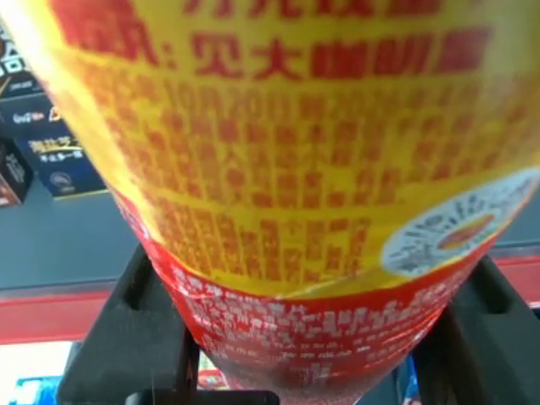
[request] How far into the scene is the held noodle cup at (303,122), counting from the camera in centimeters?
[reply] ~3.7 cm
[request] Now find how far the point at (43,274) is from the point at (271,126). Report lengths in centimeters.
[reply] ~36.3 cm
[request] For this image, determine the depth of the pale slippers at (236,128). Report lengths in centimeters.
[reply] not in view
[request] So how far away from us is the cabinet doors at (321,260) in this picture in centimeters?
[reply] not visible
